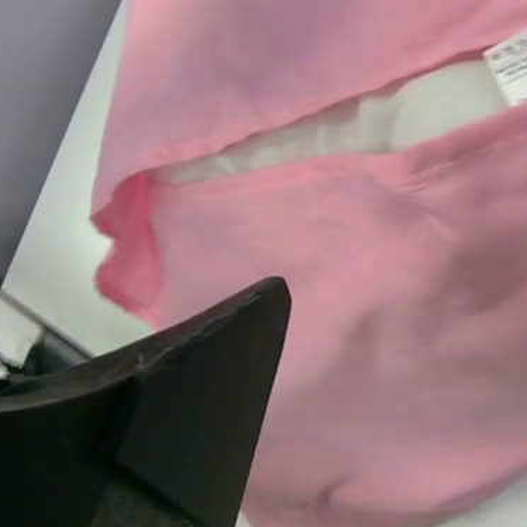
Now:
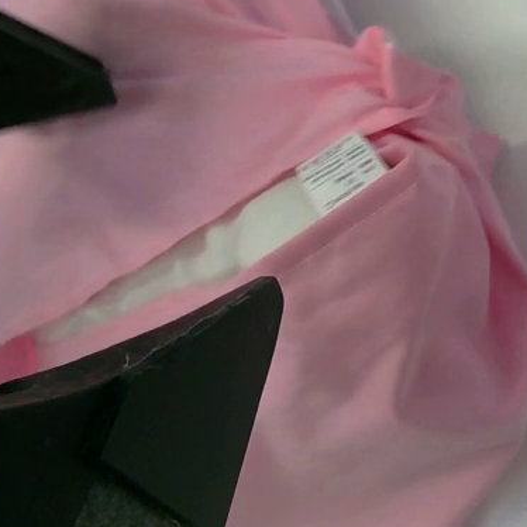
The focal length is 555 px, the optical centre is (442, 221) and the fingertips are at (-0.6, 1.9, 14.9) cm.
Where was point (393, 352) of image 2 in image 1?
out of view
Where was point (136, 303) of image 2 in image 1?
[269, 162]
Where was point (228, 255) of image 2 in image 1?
[380, 132]
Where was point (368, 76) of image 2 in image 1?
out of view
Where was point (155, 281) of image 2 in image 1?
[294, 142]
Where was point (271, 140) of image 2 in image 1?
[444, 17]
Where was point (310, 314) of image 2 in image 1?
[484, 205]
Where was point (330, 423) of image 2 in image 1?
[461, 329]
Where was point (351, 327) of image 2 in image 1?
[520, 234]
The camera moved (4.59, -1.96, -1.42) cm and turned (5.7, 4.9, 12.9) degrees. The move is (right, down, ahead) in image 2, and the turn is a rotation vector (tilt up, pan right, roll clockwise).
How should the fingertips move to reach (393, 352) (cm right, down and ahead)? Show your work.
In image 1: out of view, so can't triangulate
Depth by eye ≈ 21.1 cm
Right of the camera = (x - centre x) * depth / focal length = (393 - 442) * 21.1 / 555 = -1.9 cm
Down from the camera = (y - centre y) * depth / focal length = (352 - 221) * 21.1 / 555 = 5.0 cm
Offset = (right, down, depth) - fingertips = (-1.9, 5.0, 21.1) - (-0.6, 1.9, 14.9) = (-1.3, 3.1, 6.2) cm
If I closed now, would that point be between the fingertips? no
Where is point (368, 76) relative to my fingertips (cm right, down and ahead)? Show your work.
In image 1: out of view, so can't triangulate
Depth by eye ≈ 24.4 cm
Right of the camera = (x - centre x) * depth / focal length = (368 - 442) * 24.4 / 555 = -3.3 cm
Down from the camera = (y - centre y) * depth / focal length = (76 - 221) * 24.4 / 555 = -6.4 cm
Offset = (right, down, depth) - fingertips = (-3.3, -6.4, 24.4) - (-0.6, 1.9, 14.9) = (-2.7, -8.3, 9.5) cm
If I closed now, would that point be between the fingertips? no
